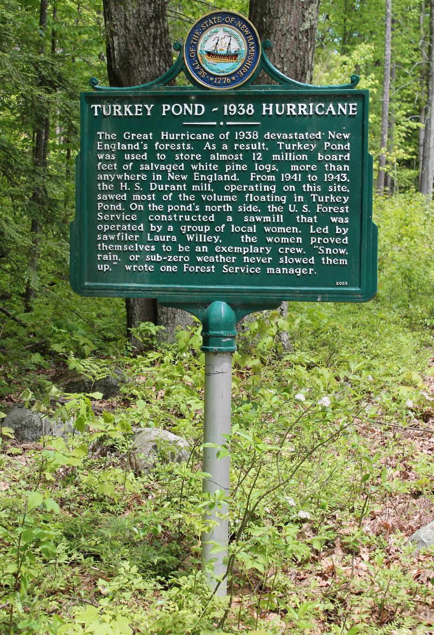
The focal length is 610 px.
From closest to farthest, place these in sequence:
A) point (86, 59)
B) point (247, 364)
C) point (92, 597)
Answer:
point (92, 597)
point (247, 364)
point (86, 59)

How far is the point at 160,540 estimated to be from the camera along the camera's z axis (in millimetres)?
3789

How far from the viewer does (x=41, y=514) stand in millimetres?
3027

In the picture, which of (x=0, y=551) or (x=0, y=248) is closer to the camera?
(x=0, y=551)

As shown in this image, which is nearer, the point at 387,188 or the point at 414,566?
the point at 414,566

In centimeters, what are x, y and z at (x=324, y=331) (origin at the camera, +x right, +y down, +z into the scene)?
(120, 15, 675)

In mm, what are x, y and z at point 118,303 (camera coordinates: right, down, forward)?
(-1479, -212, 9133)

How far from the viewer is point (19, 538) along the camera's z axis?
2662 mm

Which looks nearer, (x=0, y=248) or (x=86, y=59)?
(x=0, y=248)

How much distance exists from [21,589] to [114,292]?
62.5 inches

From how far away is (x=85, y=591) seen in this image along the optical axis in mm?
3230

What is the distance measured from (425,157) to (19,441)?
20065 millimetres

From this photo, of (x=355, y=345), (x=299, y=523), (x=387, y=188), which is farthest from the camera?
(x=387, y=188)

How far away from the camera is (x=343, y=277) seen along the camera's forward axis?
3373 mm

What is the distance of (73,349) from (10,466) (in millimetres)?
2056

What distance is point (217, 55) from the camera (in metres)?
3.26

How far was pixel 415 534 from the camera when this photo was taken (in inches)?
148

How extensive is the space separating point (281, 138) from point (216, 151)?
36 cm

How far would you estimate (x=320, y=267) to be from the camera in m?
3.38

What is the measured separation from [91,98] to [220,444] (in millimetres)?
2067

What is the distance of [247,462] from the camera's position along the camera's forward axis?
12.6 feet

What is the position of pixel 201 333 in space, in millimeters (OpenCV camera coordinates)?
(-89, 93, 3434)

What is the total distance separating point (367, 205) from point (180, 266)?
1086mm
